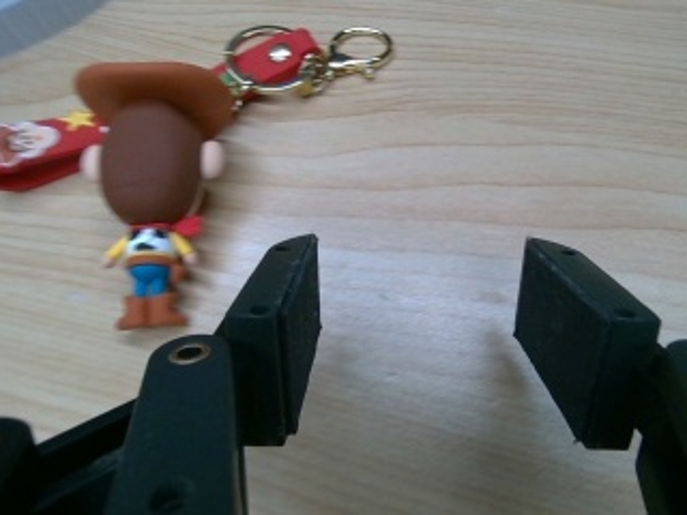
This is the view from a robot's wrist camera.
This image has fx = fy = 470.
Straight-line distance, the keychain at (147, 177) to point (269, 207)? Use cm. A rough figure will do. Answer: 3 cm
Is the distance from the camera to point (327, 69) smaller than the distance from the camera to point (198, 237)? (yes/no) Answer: no
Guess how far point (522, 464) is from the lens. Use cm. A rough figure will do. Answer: 10 cm
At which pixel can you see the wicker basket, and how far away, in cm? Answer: There isn't a wicker basket in this view.
